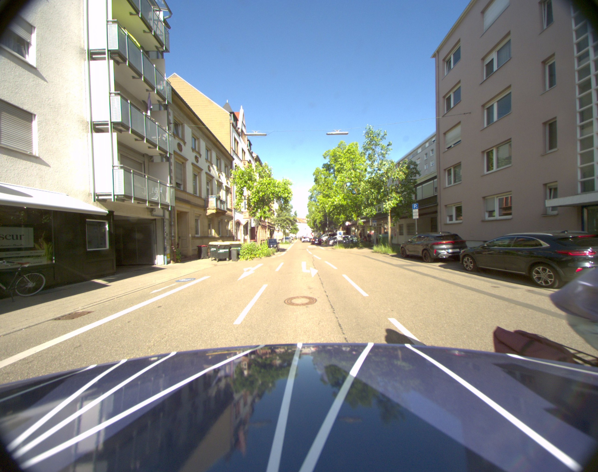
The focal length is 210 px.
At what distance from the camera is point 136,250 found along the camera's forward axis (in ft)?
40.2

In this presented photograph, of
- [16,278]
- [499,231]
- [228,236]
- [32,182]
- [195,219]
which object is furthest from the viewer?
[228,236]

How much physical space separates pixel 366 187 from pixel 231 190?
15.5 meters

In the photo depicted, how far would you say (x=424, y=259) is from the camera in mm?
11396

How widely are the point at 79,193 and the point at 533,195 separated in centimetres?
1932

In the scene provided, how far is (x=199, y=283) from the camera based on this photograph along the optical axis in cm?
834

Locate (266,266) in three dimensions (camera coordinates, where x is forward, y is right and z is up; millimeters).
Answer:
(12431, -1976, -1640)

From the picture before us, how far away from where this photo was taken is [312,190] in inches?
2578

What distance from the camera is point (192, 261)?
15283mm

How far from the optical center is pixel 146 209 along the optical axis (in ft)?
35.5

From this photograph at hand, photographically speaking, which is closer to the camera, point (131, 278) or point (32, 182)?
point (32, 182)

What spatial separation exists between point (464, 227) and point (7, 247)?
20975 millimetres

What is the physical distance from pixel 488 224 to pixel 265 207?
1475 cm

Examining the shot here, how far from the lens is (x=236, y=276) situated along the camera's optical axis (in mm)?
9465

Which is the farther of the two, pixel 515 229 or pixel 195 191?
pixel 195 191

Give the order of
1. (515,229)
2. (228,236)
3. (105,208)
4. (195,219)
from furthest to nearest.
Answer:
(228,236)
(195,219)
(515,229)
(105,208)

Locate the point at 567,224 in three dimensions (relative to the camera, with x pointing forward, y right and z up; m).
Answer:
(8.63, 10.99, 0.56)

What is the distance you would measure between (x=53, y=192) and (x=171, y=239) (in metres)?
6.24

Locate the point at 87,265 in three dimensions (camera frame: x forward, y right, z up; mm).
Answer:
(8049, -8137, -1045)

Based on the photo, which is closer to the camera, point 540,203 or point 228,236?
point 540,203

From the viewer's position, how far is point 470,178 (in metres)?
13.5

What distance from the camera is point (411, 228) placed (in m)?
26.2

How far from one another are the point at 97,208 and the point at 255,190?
9161mm
